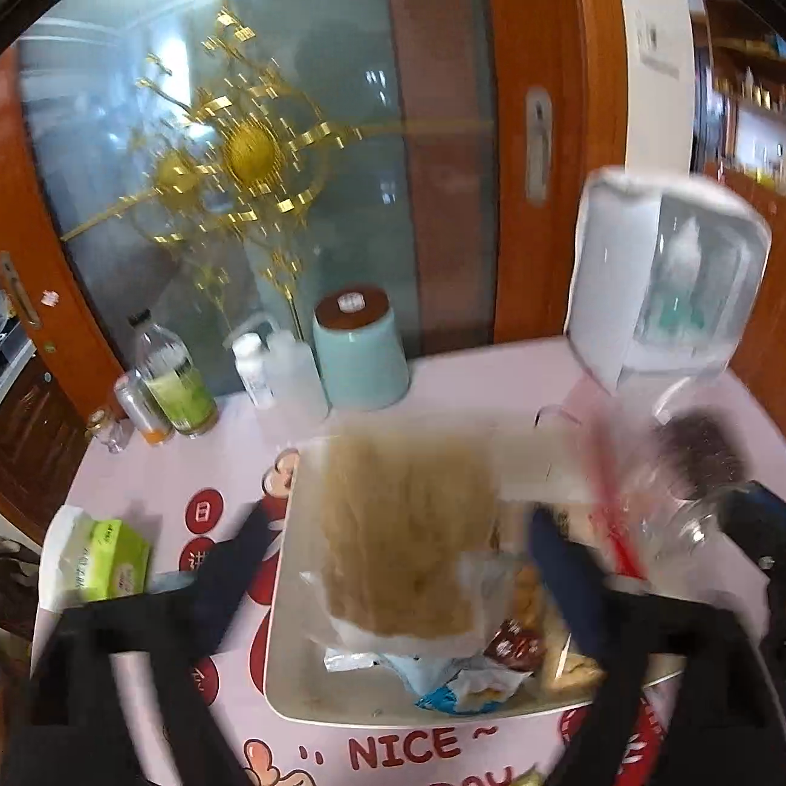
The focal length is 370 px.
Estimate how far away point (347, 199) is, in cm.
40.9
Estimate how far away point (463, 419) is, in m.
0.46
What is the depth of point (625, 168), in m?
0.36
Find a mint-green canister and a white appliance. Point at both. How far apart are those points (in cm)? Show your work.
Mint-green canister: pixel (365, 372), depth ≈ 43.5 cm
White appliance: pixel (670, 252), depth ≈ 31.6 cm
Gap across the image ≈ 38.3 cm
Depth gap = 43.5 − 31.6 = 11.9 cm
Straight-line distance = √(gap across the image² + depth gap²) = √(38.3² + 11.9²) = 40.1 cm
